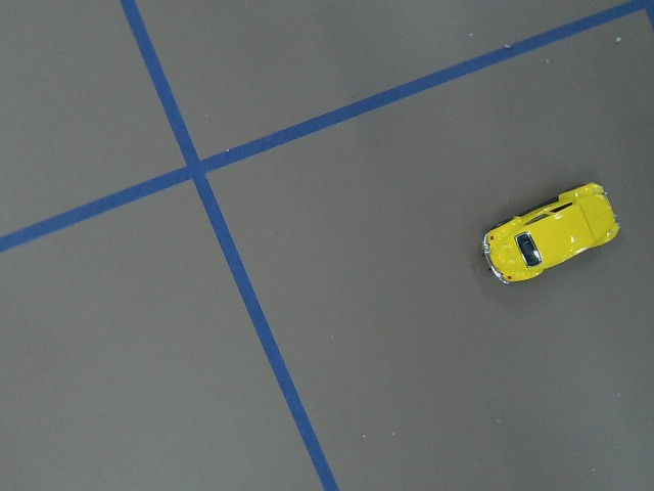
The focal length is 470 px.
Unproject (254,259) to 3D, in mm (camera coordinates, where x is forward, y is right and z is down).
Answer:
(354, -54, 9)

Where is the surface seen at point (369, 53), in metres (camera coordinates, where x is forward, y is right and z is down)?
(0.364, 0.033, -0.149)

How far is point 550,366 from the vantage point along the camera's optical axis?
379 mm

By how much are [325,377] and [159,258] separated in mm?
152

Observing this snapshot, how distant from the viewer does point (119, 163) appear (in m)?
0.34

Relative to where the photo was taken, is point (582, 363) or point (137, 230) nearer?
point (137, 230)

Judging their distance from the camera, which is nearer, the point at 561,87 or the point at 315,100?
the point at 315,100

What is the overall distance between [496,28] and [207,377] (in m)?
0.35

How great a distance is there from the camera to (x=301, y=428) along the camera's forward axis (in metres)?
0.35

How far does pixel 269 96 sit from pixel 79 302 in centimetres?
20.4

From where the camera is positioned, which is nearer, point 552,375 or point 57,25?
point 57,25

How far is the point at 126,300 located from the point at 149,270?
27 mm

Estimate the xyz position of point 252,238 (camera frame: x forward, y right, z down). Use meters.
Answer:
(0.354, -0.055, -0.006)

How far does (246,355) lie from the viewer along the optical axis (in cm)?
35.3

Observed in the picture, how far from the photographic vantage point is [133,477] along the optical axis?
342 mm

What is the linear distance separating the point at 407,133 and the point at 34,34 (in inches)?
11.01

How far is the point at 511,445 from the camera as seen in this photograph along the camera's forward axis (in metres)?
0.37

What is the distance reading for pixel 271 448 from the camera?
1.158ft

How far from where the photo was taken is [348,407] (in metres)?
0.36

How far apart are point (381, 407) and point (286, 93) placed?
0.25 metres

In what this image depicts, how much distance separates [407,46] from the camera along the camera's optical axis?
36.8 cm
